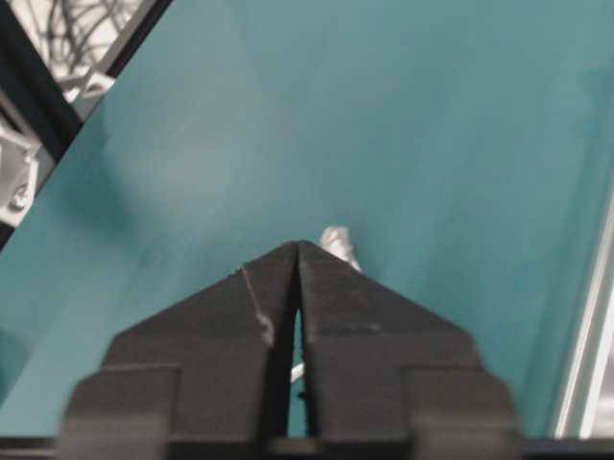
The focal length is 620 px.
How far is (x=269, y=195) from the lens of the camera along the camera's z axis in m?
0.242

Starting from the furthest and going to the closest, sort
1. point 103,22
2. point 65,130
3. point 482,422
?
point 103,22, point 65,130, point 482,422

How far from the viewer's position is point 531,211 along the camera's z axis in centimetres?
23.7

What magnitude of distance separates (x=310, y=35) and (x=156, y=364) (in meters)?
0.220

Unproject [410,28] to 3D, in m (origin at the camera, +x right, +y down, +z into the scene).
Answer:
(0.047, -0.092, 0.272)

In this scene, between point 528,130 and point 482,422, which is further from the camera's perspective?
point 528,130

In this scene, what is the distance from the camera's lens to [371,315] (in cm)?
9.4

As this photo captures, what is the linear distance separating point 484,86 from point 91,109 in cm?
16.3

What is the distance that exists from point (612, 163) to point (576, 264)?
4.7cm

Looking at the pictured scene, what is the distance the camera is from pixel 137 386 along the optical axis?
0.074 m

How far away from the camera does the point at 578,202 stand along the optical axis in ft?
0.780

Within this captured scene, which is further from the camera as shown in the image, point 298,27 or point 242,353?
point 298,27

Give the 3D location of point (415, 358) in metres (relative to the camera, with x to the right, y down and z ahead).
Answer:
(0.015, 0.016, 0.081)

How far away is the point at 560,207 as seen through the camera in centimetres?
23.7

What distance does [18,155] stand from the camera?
237 millimetres

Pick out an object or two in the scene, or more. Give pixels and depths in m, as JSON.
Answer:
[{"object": "plug", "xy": [339, 241], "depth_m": 0.231}]

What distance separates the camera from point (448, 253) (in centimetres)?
23.1

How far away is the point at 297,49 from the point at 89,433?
226 mm
